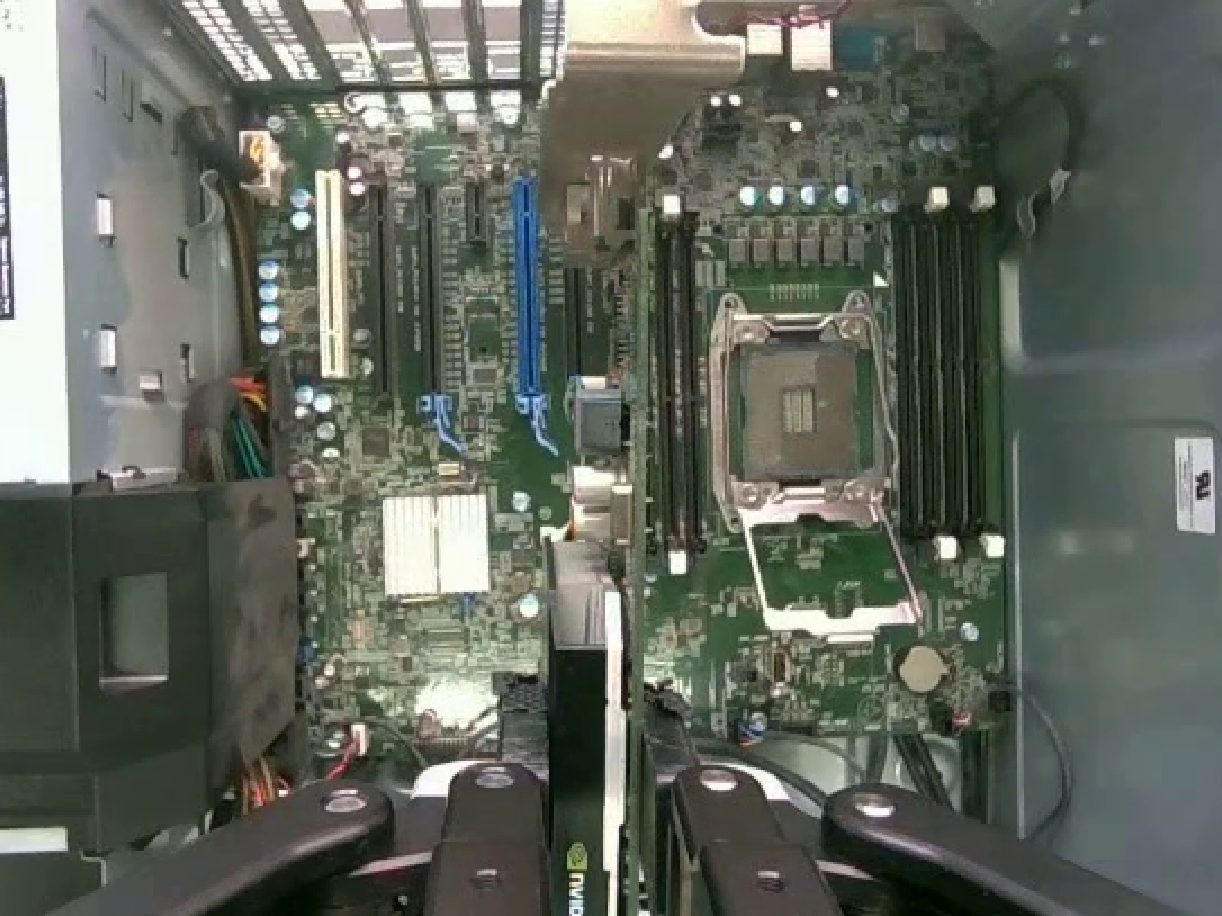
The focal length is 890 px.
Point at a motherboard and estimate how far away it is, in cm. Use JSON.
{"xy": [815, 494], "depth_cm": 37.8}
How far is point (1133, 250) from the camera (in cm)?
30.3
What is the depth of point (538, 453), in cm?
38.1
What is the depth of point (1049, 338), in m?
0.36
